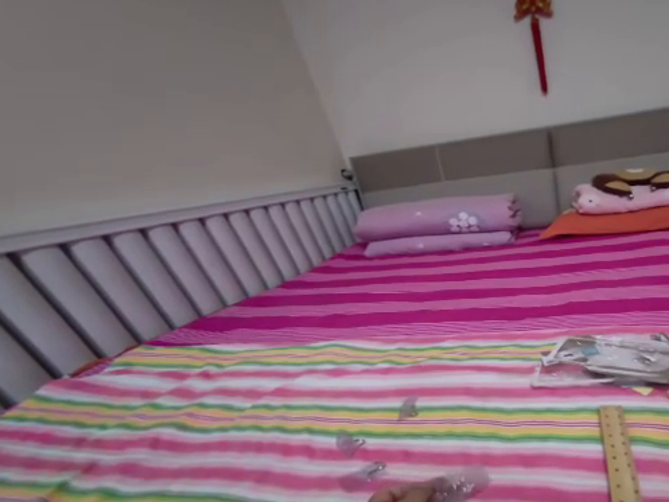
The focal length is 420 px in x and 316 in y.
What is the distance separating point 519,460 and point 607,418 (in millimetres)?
135

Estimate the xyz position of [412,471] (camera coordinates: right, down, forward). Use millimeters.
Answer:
(87, 371, 497)

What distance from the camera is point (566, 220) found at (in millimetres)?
1522

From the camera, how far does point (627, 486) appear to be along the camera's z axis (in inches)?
12.93

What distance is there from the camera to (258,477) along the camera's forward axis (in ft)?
1.959

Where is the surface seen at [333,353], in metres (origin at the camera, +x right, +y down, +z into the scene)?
(-0.004, 0.296, 0.954)

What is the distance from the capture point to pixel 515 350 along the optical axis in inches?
28.67

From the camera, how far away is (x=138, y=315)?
4.881ft

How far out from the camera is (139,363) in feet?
3.967

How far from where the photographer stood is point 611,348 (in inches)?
22.13

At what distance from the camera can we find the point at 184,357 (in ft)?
3.856

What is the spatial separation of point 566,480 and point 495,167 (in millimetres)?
1909

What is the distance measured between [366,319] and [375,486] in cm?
65.4

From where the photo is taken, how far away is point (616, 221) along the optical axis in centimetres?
139.1

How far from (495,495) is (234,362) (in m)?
0.768

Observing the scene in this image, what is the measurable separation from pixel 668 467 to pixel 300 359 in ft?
2.497

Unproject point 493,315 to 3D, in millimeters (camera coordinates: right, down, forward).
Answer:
(357, 193, 930)

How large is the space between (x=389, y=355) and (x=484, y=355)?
0.695ft
